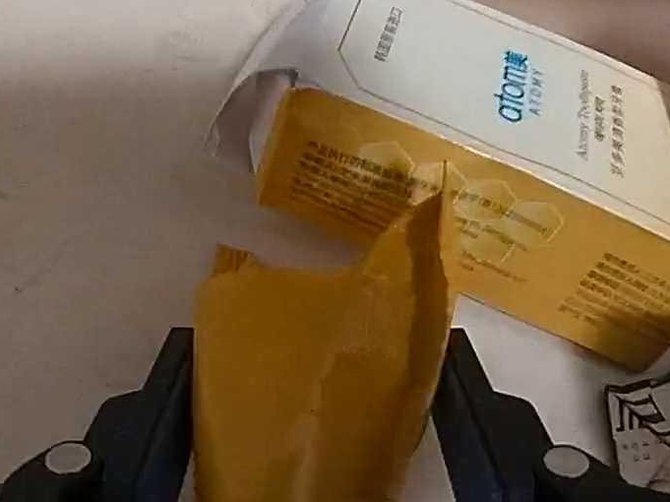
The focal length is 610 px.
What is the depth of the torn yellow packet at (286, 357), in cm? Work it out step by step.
Real size ~ 3.8 cm
Edges: (194, 357), (442, 359)
Apparent size = sqrt((442 - 194)**2 + (359 - 357)**2) = 248 px
Depth = focal length * real size / apparent size = 610 * 3.8 / 248 = 9.3 cm
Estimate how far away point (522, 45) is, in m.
0.134
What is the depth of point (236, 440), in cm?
8.3
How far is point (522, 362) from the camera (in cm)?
13.9
